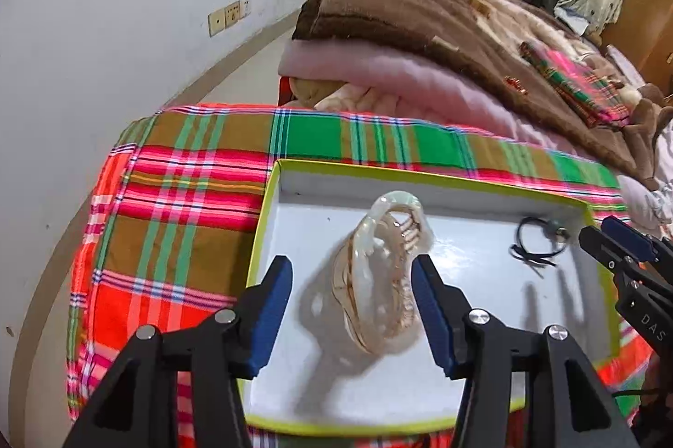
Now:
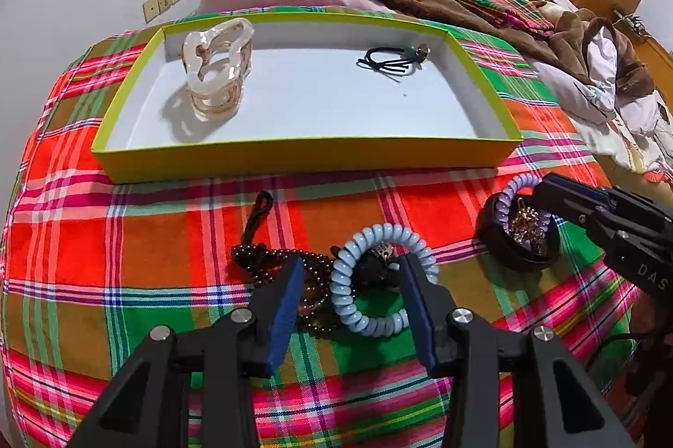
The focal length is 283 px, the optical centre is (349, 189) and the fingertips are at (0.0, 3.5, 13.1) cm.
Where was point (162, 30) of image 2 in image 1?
[278, 162]
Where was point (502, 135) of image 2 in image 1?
[607, 353]
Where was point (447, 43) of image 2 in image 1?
[582, 214]
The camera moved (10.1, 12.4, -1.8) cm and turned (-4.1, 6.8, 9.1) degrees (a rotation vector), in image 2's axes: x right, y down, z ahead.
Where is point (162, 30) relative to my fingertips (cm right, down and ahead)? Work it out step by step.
Match in image 1: (278, 162)
Lens distortion: too large to triangulate
Depth by eye ~ 18.1 cm
Right of the camera ~ -16.8 cm
Down from the camera ~ -14.3 cm
Offset = (right, down, depth) - fingertips = (-16.8, -14.3, 18.1) - (0.0, 3.5, 13.1) = (-16.8, -17.8, 5.0) cm
Between the fingers? no
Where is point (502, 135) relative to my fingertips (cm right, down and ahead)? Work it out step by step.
Match in image 1: (607, 353)
Lens distortion: too large to triangulate
Depth by eye ~ 18.8 cm
Right of the camera ~ 11.5 cm
Down from the camera ~ -4.0 cm
Offset = (right, down, depth) - fingertips = (11.5, -4.0, 18.8) - (0.0, 3.5, 13.1) = (11.5, -7.5, 5.7) cm
Between the fingers? no
